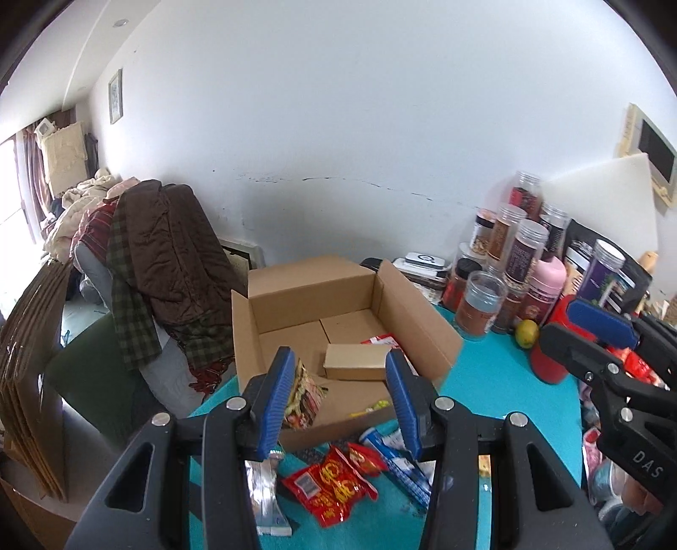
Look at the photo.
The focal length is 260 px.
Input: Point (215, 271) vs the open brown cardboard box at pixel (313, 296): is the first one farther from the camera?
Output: Yes.
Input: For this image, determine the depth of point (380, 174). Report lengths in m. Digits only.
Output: 0.590
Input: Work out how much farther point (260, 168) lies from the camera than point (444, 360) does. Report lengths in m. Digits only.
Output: 0.427
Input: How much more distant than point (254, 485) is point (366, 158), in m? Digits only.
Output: 0.366
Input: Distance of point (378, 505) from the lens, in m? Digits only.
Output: 0.230
